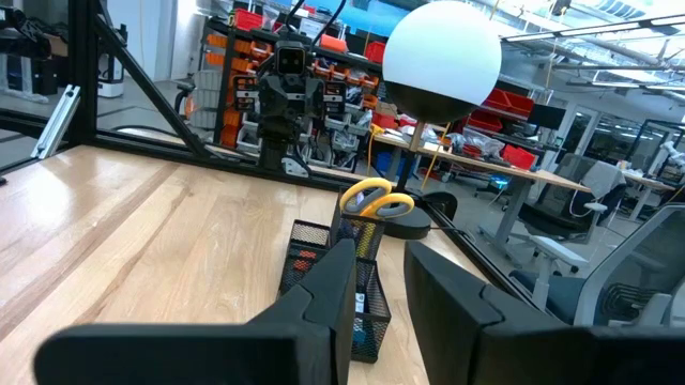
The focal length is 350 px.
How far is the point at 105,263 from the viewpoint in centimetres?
35.2

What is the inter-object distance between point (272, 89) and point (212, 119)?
2.290 meters

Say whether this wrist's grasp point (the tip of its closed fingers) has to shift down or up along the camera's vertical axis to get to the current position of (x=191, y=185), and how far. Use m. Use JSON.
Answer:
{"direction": "up", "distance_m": 0.033}

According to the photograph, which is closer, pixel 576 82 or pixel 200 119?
pixel 200 119

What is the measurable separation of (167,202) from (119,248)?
13.9cm

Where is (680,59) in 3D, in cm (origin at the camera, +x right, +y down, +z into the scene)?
(429.5, -172.4, 435.3)

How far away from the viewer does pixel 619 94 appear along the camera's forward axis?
4751mm

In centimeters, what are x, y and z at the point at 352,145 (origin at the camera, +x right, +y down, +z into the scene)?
(5.7, -32.6, 233.5)

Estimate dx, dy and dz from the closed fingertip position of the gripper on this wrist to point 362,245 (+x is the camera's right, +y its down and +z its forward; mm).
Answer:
(11, 42, 294)

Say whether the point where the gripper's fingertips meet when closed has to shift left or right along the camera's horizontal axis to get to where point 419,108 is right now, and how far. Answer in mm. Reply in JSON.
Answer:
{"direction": "right", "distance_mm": 111}

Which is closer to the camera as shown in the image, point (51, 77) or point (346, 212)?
point (346, 212)

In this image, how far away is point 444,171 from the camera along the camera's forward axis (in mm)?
3980

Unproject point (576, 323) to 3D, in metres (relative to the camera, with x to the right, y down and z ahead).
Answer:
(0.828, 0.462, 1.211)

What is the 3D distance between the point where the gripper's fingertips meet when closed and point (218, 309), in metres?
0.275

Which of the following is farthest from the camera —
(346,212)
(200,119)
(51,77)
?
(51,77)

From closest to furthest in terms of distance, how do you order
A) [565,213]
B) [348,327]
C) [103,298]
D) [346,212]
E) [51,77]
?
[348,327] → [103,298] → [346,212] → [565,213] → [51,77]

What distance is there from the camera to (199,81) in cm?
260.3

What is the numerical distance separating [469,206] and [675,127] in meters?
3.221

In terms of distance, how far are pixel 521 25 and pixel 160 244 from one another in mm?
5519

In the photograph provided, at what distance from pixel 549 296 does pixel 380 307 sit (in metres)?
1.444

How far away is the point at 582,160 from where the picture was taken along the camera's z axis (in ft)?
9.883

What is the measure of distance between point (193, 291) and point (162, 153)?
0.425m

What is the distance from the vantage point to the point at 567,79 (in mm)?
4835

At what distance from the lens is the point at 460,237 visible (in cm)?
63.8

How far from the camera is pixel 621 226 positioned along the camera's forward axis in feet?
14.067

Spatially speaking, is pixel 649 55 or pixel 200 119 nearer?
pixel 200 119

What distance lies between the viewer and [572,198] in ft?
9.644
